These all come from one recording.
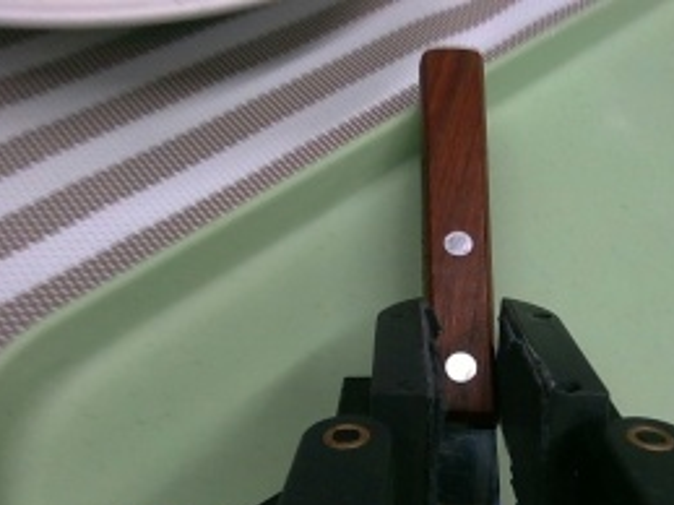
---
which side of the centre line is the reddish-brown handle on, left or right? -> right
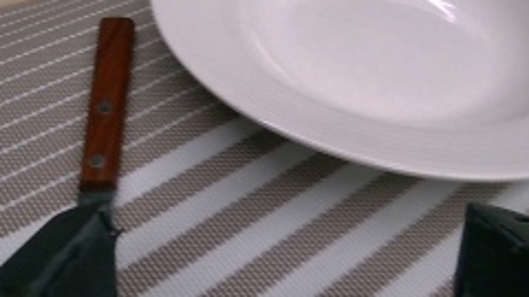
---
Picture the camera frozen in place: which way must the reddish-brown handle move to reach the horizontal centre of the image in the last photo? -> right
